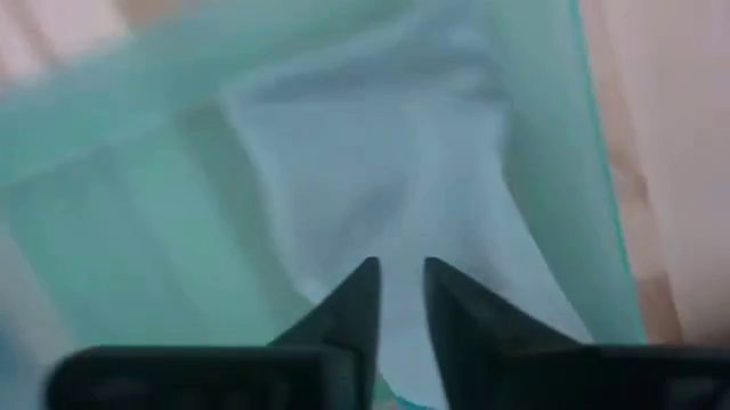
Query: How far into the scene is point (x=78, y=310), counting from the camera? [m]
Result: Depth: 0.188 metres.
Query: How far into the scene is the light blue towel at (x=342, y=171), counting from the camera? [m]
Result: Around 0.159 metres.
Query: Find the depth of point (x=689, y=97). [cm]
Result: Somewhere near 14.2 centimetres.
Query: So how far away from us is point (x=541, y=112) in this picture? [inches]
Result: I'd estimate 5.8 inches.
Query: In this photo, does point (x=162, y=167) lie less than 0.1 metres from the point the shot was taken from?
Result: nope
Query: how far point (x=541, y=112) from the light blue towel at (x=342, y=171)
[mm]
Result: Estimated: 84 millimetres.
